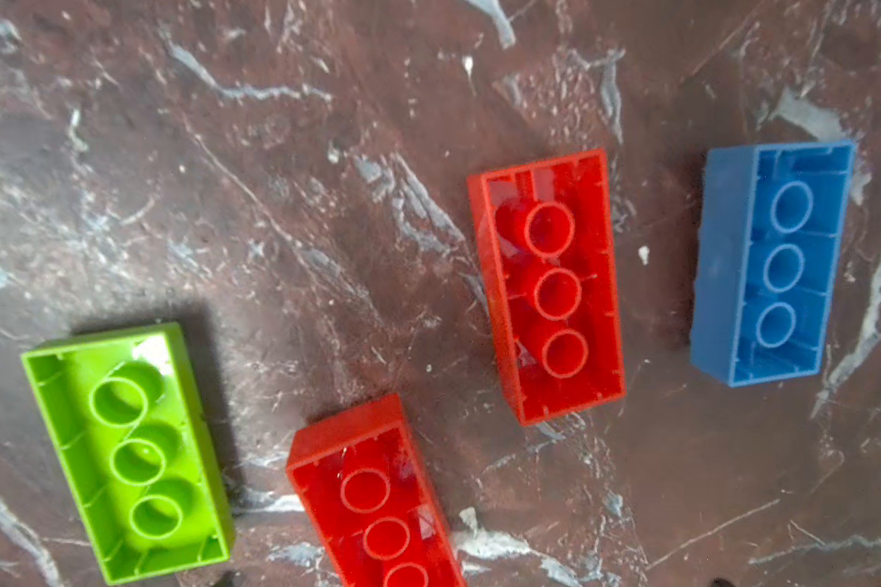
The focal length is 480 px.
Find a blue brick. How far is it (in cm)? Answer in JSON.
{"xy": [774, 191], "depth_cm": 13.3}
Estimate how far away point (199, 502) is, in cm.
13.8
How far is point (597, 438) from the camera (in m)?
0.169
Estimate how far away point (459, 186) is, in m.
0.136
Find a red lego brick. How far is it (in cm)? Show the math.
Pixel: (355, 468)
Edges: (325, 545), (436, 500)
Apparent size = √((436 − 325)² + (545 − 500)²) = 120 px
True size ≈ 3.3 cm
Depth = focal length × true size ÷ apparent size = 480 × 3.3 ÷ 120 = 13.2 cm
